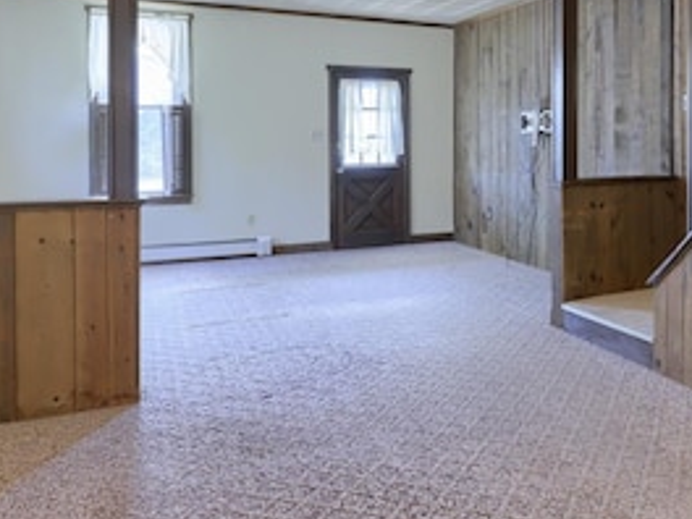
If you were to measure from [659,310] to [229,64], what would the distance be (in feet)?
17.2

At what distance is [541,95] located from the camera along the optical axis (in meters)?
6.21

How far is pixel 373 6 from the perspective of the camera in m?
6.82

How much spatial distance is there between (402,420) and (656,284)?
1.42m

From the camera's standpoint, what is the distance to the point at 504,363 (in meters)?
3.83

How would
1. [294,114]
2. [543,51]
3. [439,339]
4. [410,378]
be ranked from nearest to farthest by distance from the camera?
1. [410,378]
2. [439,339]
3. [543,51]
4. [294,114]

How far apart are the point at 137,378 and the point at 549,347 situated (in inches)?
83.4

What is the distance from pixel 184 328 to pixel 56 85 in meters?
3.16

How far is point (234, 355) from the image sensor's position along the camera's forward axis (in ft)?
14.2

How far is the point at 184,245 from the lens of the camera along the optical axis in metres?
7.45

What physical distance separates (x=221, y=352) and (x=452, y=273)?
2.54 meters

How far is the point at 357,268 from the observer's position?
6.75m

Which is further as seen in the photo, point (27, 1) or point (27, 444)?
point (27, 1)

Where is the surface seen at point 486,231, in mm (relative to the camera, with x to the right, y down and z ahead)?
(1530, -297, 7469)

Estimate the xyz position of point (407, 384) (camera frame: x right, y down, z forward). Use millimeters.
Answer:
(338, 591, 3609)

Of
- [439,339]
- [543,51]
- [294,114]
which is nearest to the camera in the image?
[439,339]

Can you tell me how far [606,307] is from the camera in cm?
417

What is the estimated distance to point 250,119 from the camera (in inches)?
292

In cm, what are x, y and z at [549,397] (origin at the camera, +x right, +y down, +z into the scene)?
(96, 64, 329)

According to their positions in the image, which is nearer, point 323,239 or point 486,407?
point 486,407

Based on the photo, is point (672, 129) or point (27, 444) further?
point (672, 129)

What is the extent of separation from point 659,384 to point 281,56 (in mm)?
5339

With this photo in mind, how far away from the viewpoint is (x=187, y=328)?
4.97 metres
